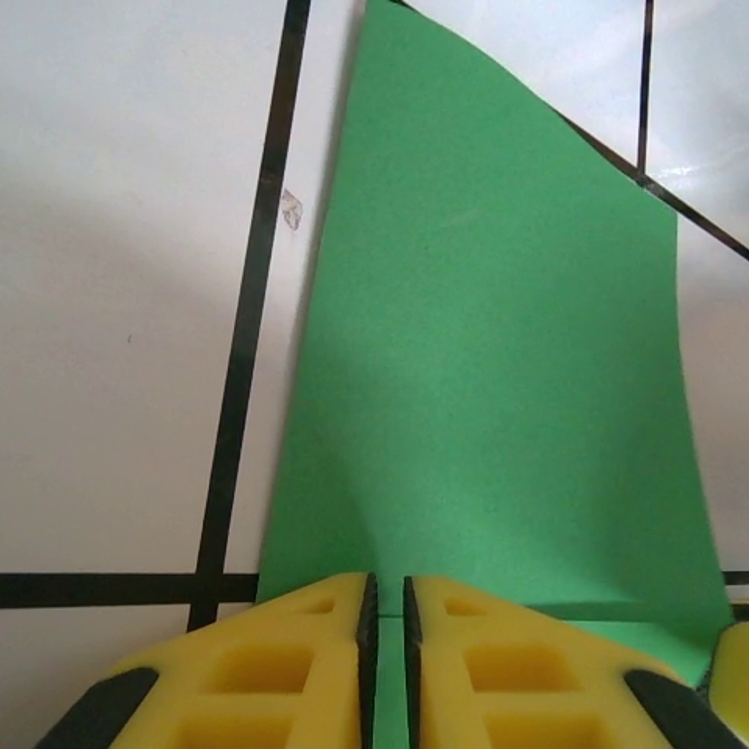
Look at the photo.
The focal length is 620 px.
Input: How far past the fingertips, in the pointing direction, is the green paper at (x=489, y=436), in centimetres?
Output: 2.8 cm
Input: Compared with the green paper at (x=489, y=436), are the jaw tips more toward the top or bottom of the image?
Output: Bottom
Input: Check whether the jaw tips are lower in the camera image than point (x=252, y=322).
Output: Yes
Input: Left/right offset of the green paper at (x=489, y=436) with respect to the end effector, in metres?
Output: Right: 0.018 m
